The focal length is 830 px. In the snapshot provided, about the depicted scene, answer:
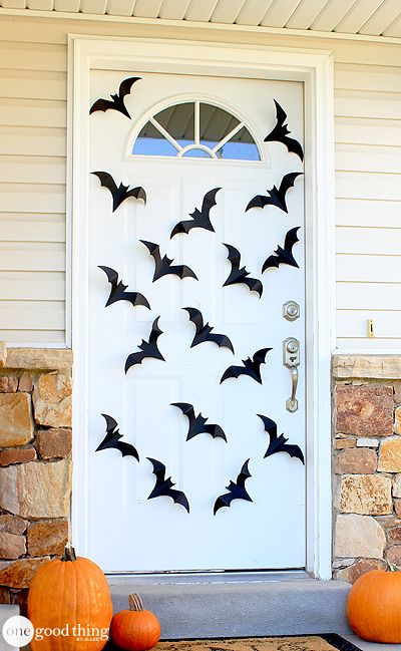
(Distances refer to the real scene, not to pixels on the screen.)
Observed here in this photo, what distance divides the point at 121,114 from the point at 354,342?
1.46 meters

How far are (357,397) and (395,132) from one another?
4.03ft

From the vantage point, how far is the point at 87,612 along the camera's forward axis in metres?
3.02

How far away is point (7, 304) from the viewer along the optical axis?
3.51 metres

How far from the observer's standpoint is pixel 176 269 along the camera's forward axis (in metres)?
3.71

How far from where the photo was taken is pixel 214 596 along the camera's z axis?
135 inches

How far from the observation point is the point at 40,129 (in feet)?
11.7

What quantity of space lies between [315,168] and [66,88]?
1150mm

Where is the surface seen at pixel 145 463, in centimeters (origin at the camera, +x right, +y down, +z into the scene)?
(-24, 61, 365)

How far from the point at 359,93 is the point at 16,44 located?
154 centimetres

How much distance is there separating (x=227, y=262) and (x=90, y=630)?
1.66m

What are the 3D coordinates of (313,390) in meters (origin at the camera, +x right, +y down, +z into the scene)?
(0.50, 0.29, 3.69)

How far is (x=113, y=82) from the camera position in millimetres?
3732

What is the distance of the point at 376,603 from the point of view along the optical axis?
10.7 ft

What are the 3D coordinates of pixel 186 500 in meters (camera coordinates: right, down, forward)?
(-0.06, 0.77, 3.66)

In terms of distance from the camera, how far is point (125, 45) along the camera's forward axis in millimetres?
3619

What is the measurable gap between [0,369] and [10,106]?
113 cm

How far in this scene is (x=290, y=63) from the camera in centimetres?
373
